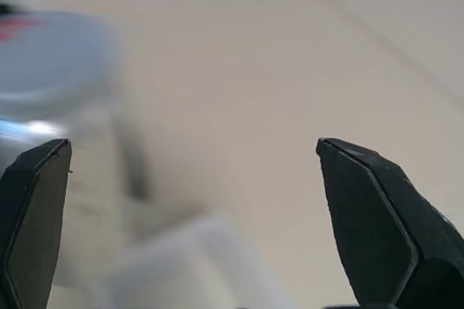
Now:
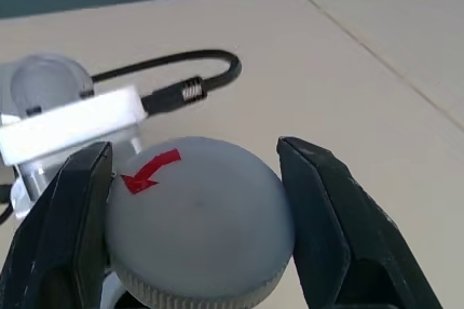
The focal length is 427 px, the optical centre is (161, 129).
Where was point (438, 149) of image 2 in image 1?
[353, 48]
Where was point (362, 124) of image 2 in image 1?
[283, 30]
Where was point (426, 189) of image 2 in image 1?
[342, 81]
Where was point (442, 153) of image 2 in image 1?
[357, 52]
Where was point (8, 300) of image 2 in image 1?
on the gripper
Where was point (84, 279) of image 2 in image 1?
on the gripper
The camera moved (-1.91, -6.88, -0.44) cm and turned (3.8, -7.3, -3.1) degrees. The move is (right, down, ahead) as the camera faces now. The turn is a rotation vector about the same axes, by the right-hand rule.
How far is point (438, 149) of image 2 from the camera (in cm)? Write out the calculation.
In image 1: (353, 48)
Lens distortion: small
Without the rotation = (353, 48) rotated by (-3.8, 7.3, 3.1) degrees = (424, 85)
Shift in y = 85 - 149 = -64 px
Pixels from centre = 85 - 129 = -44 px
Depth = (focal length * move down - pixels from centre * move ahead) / shift = (427 * (-6.88) - (-44) * (-0.44)) / (-64) = (-2937.76 - 19.36) / (-64) = -2957.12 / (-64) = 46.2 cm
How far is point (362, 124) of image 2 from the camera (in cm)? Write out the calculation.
In image 1: (283, 30)
Lens distortion: small
Without the rotation = (283, 30) rotated by (-3.8, 7.3, 3.1) degrees = (347, 64)
Shift in y = 64 - 124 = -60 px
Pixels from centre = 64 - 129 = -65 px
Depth = (focal length * move down - pixels from centre * move ahead) / shift = (427 * (-6.88) - (-65) * (-0.44)) / (-60) = (-2937.76 - 28.6) / (-60) = -2966.36 / (-60) = 49.4 cm
